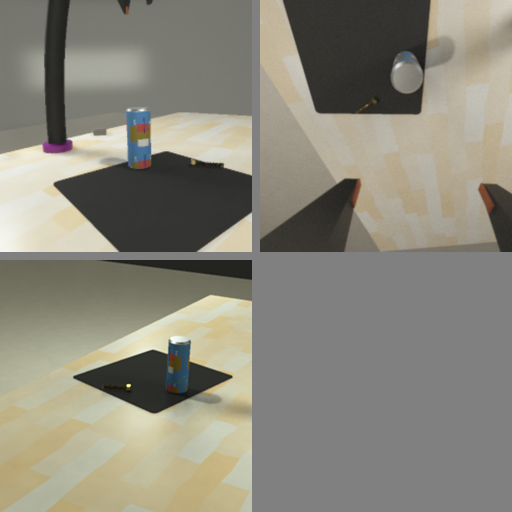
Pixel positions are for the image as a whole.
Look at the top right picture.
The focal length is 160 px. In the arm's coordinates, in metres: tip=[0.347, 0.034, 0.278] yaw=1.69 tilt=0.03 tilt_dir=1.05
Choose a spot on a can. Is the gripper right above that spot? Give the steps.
Can: pixel (406, 73)
Going straight down, the gripper lands at: (407, 81)
Error right in the picture: about -0.001 m
Error up in the picture: about 0.013 m
Picture right, in the arm's axes = (cos(yaw), sin(yaw)) = (cos(1.69), sin(1.69)) = (-0.119, 0.993)
Picture up, in the arm's axes = (-sin(yaw), cos(yaw)) = (-0.993, -0.119)
Move = error right * picture right + error up * picture up = -0.001 * (-0.119, 0.993) + 0.013 * (-0.993, -0.119) = (-0.013, -0.003) m
Target = tip + move = (0.347, 0.034) + (-0.013, -0.003) = (0.334, 0.031) m
Length of the move = sqrt((-0.013)^2 + (-0.003)^2) = 0.013 m
Lined up (within 0.02 m)? 0.013 < 0.02, so yes
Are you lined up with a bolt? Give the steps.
Bolt: pixel (367, 105)
Going straight down, the gripper lands at: (407, 81)
Error right in the picture: about -0.098 m
Error up in the picture: about -0.099 m
Picture right, in the arm's axes = (cos(yaw), sin(yaw)) = (cos(1.69), sin(1.69)) = (-0.119, 0.993)
Picture up, in the arm's axes = (-sin(yaw), cos(yaw)) = (-0.993, -0.119)
Move = error right * picture right + error up * picture up = -0.098 * (-0.119, 0.993) + (-0.099) * (-0.993, -0.119) = (0.110, -0.086) m
Target = tip + move = (0.347, 0.034) + (0.110, -0.086) = (0.457, -0.052) m
Length of the move = sqrt(0.110^2 + (-0.086)^2) = 0.140 m
Lined up (within 0.02 m)? 0.140 >= 0.02, so no
